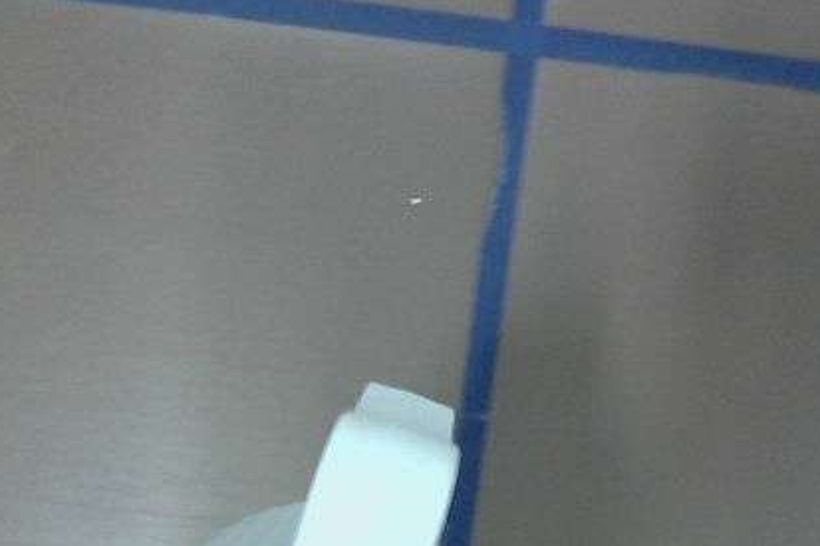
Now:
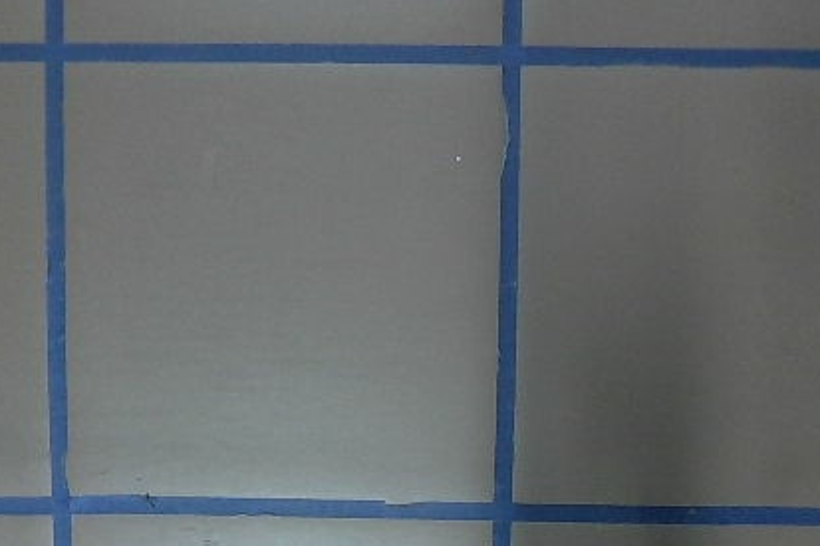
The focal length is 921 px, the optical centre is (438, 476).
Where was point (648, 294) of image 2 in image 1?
[707, 460]
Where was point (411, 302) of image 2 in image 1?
[314, 431]
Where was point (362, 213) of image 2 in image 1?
[245, 273]
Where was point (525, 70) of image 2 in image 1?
[543, 66]
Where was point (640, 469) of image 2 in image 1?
out of view
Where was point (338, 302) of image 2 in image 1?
[190, 417]
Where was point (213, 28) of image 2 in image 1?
out of view
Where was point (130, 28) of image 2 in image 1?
out of view
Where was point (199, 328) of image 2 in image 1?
out of view
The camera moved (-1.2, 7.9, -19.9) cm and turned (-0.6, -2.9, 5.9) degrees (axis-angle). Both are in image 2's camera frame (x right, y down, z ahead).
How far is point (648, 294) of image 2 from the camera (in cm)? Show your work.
Same point in image 1: (707, 460)
Lens distortion: small
With the camera's turn undone = (707, 460) rotated by (0.6, 2.9, -5.9) degrees = (755, 420)
Shift in y = 420 - 294 = 126 px
Pixels from centre = 420 - 476 = -56 px
Depth = (focal length * move down - pixels from centre * move ahead) / shift = (921 * 7.9 - (-56) * (-19.9)) / 126 = (7275.9 - 1114.4) / 126 = 6161.5 / 126 = 48.9 cm
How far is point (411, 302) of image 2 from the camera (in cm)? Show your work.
Same point in image 1: (314, 431)
Lens distortion: small
With the camera's turn undone = (314, 431) rotated by (0.6, 2.9, -5.9) degrees = (357, 432)
Shift in y = 432 - 302 = 130 px
Pixels from centre = 432 - 476 = -44 px
Depth = (focal length * move down - pixels from centre * move ahead) / shift = (921 * 7.9 - (-44) * (-19.9)) / 130 = (7275.9 - 875.6) / 130 = 6400.3 / 130 = 49.2 cm
